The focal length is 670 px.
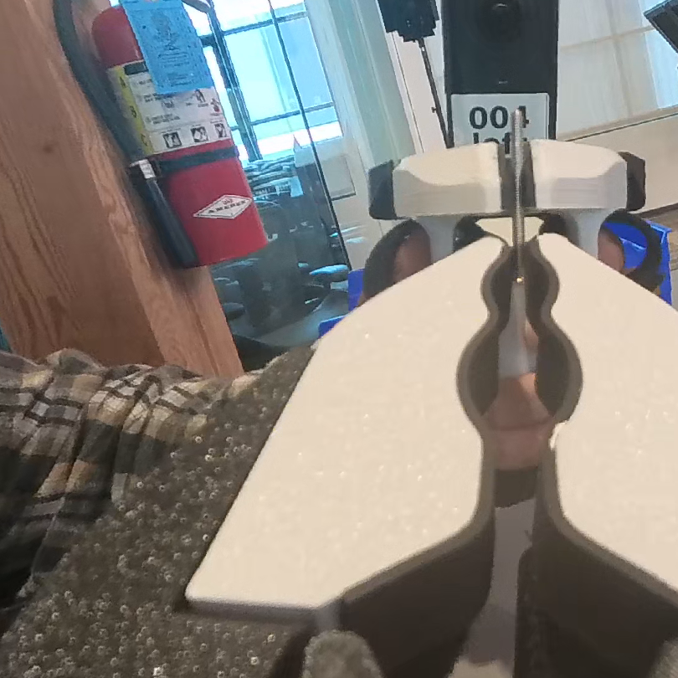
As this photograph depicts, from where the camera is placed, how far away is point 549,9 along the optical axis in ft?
0.773

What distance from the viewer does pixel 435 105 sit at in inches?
174.71

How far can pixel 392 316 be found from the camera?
0.103 metres

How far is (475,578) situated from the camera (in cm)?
7.4

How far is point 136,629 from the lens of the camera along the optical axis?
2.75 inches

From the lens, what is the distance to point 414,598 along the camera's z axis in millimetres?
70

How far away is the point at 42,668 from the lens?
0.069 meters

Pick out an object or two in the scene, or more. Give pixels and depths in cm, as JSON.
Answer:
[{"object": "fire extinguisher", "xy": [186, 134], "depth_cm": 82.6}]

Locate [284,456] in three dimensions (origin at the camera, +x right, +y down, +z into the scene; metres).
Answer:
(-0.005, 0.013, 0.084)

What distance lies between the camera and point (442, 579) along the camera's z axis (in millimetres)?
70
